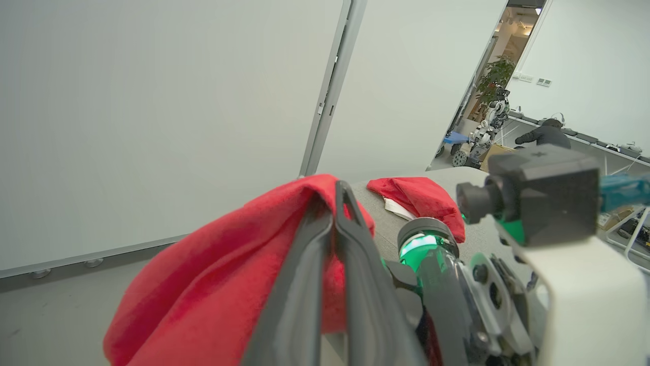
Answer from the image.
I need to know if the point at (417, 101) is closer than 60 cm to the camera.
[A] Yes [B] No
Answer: [B]
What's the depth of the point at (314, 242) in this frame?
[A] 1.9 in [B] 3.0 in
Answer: [B]
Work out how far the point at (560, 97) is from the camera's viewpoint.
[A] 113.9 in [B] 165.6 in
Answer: [A]
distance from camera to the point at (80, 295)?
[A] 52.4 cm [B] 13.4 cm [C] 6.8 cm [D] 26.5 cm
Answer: [A]
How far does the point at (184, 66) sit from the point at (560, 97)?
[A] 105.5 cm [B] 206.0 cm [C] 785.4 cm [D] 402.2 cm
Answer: [D]
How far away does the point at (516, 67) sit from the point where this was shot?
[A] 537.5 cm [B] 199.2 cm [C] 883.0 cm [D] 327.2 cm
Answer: [D]
